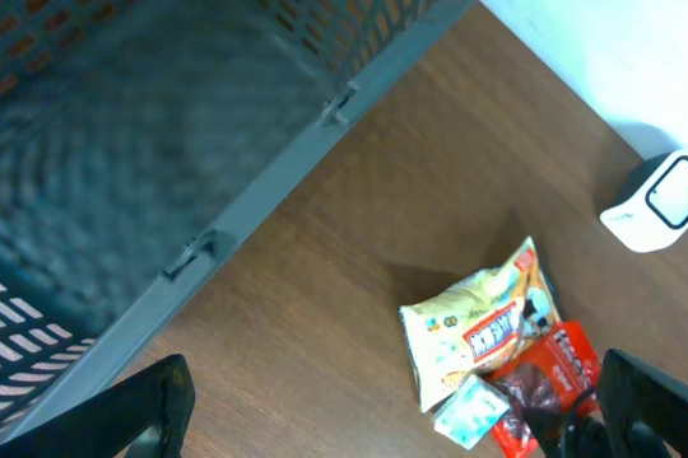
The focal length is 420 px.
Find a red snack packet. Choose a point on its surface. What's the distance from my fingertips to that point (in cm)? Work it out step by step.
Where the fingertips would meet: pixel (395, 376), depth ≈ 9.5 cm
Red snack packet: pixel (552, 373), depth ≈ 49.3 cm
Ahead = object depth - fingertip depth = 49.3 - 9.5 = 39.8 cm
Right of the fingertips ≈ 18.4 cm
Down from the fingertips ≈ 13.8 cm
Straight-line distance = √(ahead² + right² + down²) = √(39.8² + 18.4² + 13.8²) = 46.0 cm
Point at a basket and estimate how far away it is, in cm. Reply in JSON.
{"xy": [175, 103], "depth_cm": 42.5}
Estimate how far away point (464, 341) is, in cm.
46.7
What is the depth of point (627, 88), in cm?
56.5
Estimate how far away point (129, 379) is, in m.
0.08
